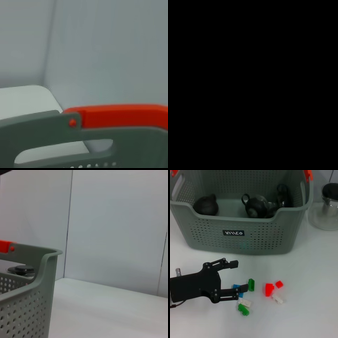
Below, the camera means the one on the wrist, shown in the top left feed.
Work out which of the point at (56, 8) and the point at (119, 76) is closer to the camera.
the point at (119, 76)
Work out which of the point at (134, 80) and the point at (70, 89) is closer to the camera.
the point at (134, 80)
Work out which of the point at (85, 96) and the point at (60, 158) is closer to the camera.
the point at (60, 158)
Along the viewing direction, how far away is the point at (3, 50), in centimetres?
approx. 77.2 cm
Find the distance between the point at (56, 8) and the point at (3, 50). (in centimetres)
approx. 11.9 cm
